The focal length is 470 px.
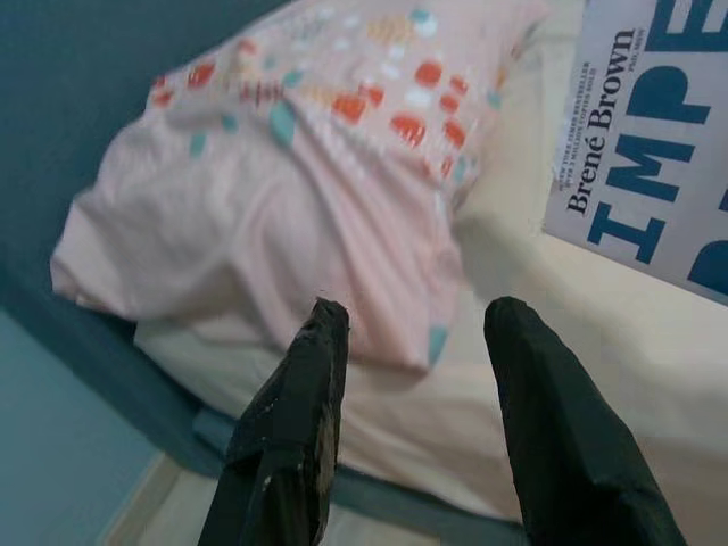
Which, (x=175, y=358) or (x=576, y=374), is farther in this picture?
(x=175, y=358)

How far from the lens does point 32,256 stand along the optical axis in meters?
0.415

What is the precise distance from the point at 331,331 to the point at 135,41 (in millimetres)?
511

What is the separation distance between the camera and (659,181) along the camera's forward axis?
10.55 inches

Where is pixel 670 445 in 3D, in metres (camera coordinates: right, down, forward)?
(0.204, 0.117, 0.309)

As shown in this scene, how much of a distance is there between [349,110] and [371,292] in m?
0.158

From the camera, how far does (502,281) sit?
40.8 centimetres

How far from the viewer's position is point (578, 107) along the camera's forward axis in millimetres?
298

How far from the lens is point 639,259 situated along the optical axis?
28.8 cm

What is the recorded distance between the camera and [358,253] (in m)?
0.331

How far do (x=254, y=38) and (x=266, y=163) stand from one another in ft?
0.610

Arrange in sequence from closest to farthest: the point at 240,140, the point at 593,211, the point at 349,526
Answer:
1. the point at 593,211
2. the point at 240,140
3. the point at 349,526

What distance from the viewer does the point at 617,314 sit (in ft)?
1.202

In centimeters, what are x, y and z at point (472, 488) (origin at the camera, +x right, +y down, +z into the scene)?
(9.4, 19.4, 41.1)

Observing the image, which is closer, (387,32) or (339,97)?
(339,97)

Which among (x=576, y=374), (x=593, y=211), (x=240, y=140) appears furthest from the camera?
(x=240, y=140)

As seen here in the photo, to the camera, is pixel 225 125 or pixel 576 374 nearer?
pixel 576 374

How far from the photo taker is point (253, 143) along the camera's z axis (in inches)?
14.56

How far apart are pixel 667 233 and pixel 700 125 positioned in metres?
0.062

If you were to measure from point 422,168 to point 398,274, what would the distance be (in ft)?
0.311

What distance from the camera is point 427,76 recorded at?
0.439m

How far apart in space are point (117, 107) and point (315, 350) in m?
0.487

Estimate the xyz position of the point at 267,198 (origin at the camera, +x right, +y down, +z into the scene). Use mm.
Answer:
(-76, -55, 353)
